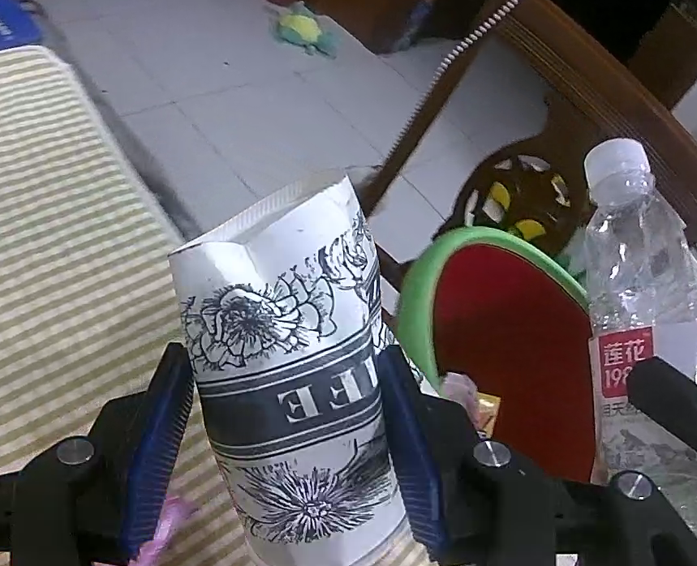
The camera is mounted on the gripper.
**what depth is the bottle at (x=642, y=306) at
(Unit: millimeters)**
164

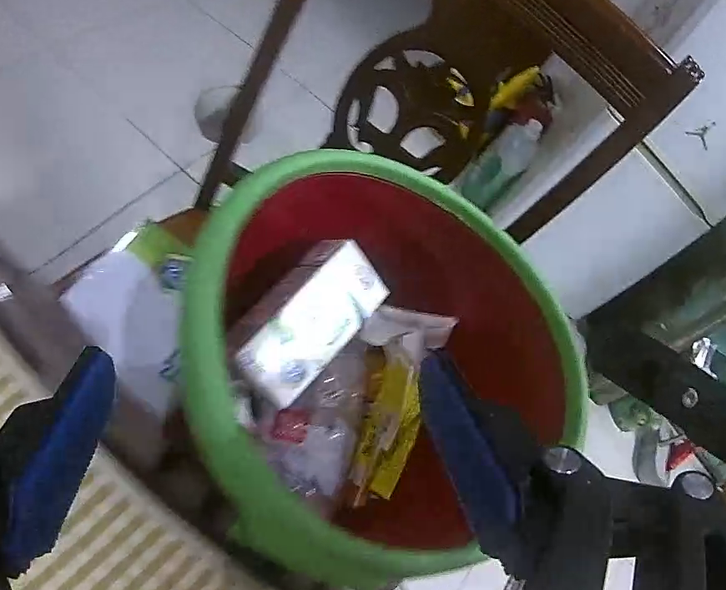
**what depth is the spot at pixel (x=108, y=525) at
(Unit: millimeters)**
191

